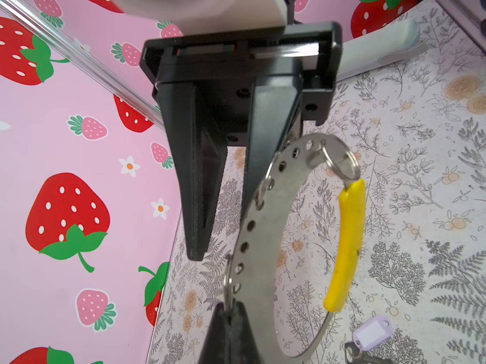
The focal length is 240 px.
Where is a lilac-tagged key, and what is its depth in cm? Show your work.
Location: (375, 331)
Opposite edges: (355, 344), (390, 321)
Size in the image = sqrt((390 - 355)^2 + (344 - 321)^2) = 42 px
Real size: about 4.8 cm
Distance = focal length * real size / size in the image = 240 * 4.8 / 42 = 27.4 cm
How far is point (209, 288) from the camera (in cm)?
51.9
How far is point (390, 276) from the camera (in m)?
0.306
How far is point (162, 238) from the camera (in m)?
0.715
